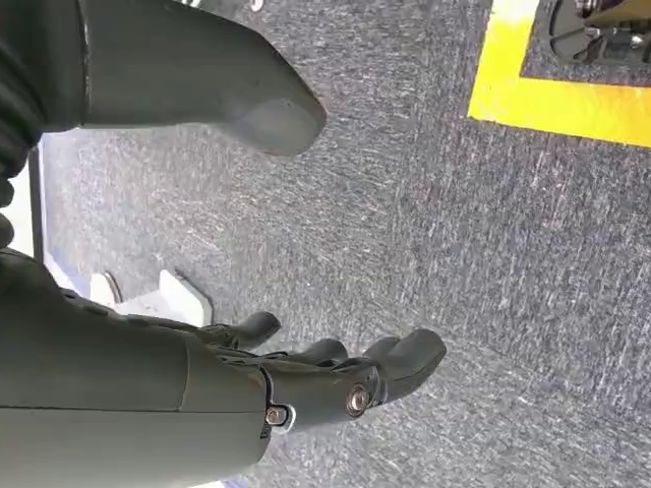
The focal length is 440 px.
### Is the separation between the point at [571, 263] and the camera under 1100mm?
yes

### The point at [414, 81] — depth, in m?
0.661m

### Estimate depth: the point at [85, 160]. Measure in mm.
1722mm

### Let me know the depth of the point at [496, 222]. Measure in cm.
59.2cm

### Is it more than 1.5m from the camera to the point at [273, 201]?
no

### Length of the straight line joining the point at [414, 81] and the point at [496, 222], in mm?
245mm

